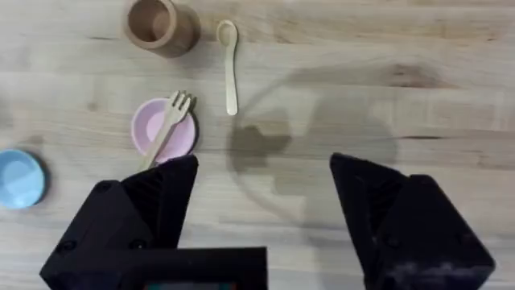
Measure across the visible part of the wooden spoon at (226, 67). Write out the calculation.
Actual size ≈ 10.9 cm
Edge pixels: (226, 20), (226, 113)
Size in the image = 113 − 20 = 93 px
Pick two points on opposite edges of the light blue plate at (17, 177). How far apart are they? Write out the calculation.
Actual size ≈ 7.6 cm
Edge pixels: (24, 151), (24, 208)
Size in the image = 208 − 151 = 57 px
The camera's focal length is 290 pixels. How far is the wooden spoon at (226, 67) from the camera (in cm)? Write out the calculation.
Distance = focal length × actual size ÷ size in the image = 290 × 10.9 ÷ 93 = 34.0 cm
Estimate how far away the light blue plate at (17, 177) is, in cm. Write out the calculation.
Distance = focal length × actual size ÷ size in the image = 290 × 7.6 ÷ 57 = 38.7 cm
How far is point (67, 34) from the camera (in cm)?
36.5
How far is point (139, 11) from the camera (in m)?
0.31
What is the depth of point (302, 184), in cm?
36.5
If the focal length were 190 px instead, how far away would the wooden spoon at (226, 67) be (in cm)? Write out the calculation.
Distance = focal length × actual size ÷ size in the image = 190 × 10.9 ÷ 93 = 22.3 cm
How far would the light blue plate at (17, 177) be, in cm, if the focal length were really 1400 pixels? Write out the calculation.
Distance = focal length × actual size ÷ size in the image = 1400 × 7.6 ÷ 57 = 186.7 cm
